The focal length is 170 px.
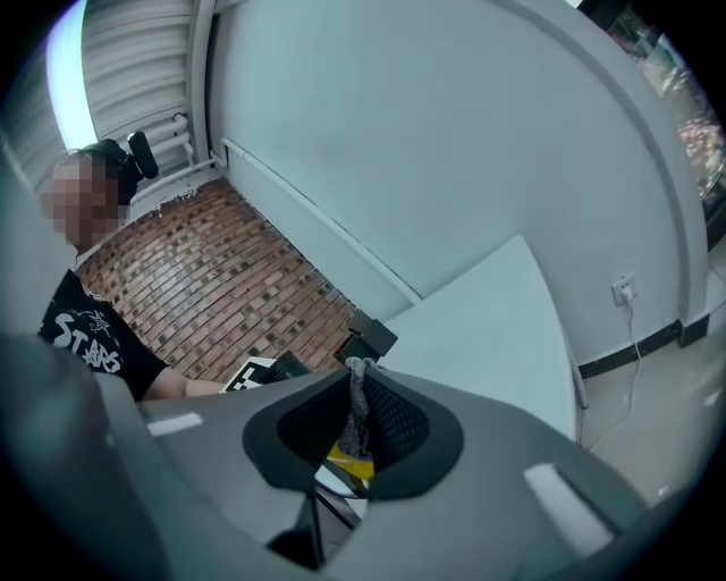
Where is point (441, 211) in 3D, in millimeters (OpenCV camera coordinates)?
(218, -208, 427)

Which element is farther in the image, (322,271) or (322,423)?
(322,271)

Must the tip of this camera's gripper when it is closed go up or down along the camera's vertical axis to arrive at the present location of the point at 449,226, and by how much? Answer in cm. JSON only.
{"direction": "up", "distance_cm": 22.3}

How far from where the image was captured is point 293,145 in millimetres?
552

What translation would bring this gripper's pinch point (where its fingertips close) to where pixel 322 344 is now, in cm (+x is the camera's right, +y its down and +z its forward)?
(-19.7, 24.1, 72.1)

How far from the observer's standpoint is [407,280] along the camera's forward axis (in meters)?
0.66

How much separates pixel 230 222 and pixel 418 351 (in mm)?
1232

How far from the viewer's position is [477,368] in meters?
0.20

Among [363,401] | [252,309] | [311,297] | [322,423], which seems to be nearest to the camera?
[322,423]

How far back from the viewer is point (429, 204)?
43.7 cm

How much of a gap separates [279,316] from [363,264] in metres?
0.49

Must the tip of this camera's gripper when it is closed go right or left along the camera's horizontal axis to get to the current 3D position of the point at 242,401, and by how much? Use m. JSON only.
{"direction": "left", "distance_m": 0.042}

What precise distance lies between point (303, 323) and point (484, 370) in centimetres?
80.1

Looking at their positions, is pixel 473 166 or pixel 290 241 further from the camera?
pixel 290 241

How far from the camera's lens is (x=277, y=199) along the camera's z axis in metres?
0.81

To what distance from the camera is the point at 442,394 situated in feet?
0.21

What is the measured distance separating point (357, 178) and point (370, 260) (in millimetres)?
308

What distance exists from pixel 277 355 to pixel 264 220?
85.1 cm

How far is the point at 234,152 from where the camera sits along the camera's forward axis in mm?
773

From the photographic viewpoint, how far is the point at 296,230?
2.895 ft

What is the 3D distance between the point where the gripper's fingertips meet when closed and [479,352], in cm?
22.2

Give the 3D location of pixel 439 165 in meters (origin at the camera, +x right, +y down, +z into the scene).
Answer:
(0.192, -0.305, 0.355)

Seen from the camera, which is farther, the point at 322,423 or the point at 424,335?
the point at 424,335

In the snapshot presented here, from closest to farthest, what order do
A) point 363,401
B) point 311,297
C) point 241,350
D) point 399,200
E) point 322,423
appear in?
point 322,423, point 363,401, point 399,200, point 241,350, point 311,297

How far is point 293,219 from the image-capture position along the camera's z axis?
841mm

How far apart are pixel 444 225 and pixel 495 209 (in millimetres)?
144

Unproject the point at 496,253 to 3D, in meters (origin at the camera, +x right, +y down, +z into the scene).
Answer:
(0.353, -0.087, 0.382)
